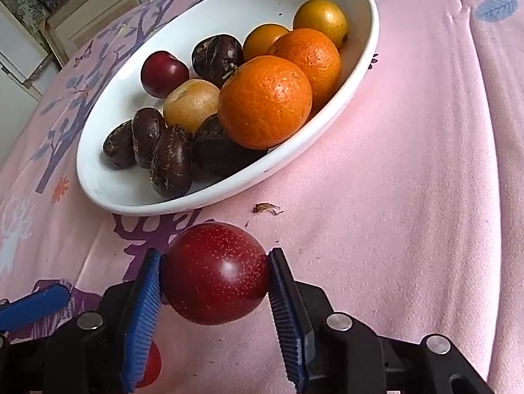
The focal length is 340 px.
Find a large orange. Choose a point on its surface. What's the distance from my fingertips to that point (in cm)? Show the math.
Where the fingertips would meet: at (219, 265), depth ≈ 12.9 cm
Large orange: at (264, 103), depth ≈ 14.0 cm
Forward = object depth − fingertip depth = 14.0 − 12.9 = 1.1 cm
Right of the fingertips ≈ 1.9 cm
Down from the fingertips ≈ -6.5 cm
Distance = √(forward² + right² + down²) = √(1.1² + 1.9² + (-6.5)²) = 6.9 cm
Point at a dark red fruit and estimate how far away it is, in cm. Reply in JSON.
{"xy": [215, 272], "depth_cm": 10.6}
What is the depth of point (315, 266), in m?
0.14
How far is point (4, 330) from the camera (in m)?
0.18
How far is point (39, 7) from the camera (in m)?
1.37
